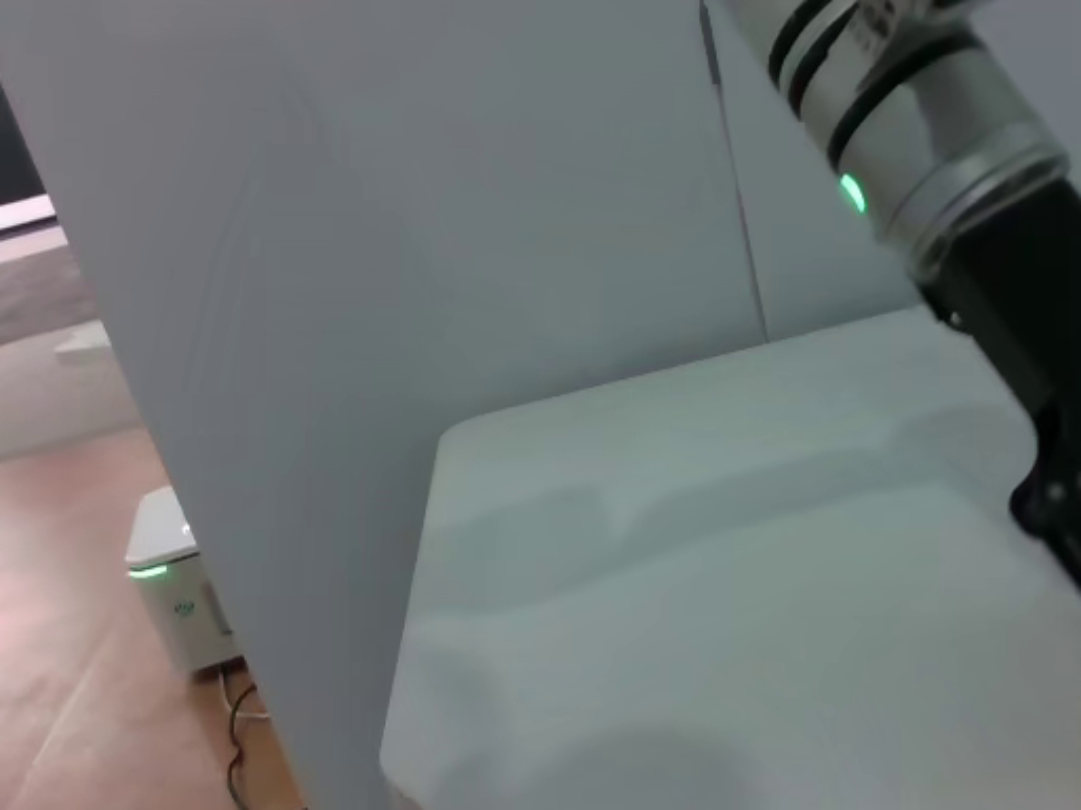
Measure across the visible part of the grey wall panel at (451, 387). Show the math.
Actual span: about 35.9 cm
Edge pixels: (184, 502), (747, 261)
Span in pixels = sqrt((747 - 184)^2 + (502 - 261)^2) = 612 px
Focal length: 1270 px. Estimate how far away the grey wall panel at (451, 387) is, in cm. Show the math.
Distance = focal length * actual span / span in pixels = 1270 * 35.9 / 612 = 74.5 cm
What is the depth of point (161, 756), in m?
1.854
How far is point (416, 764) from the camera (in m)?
0.431
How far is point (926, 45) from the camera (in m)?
0.360
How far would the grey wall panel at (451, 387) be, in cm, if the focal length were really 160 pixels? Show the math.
Distance = focal length * actual span / span in pixels = 160 * 35.9 / 612 = 9.4 cm
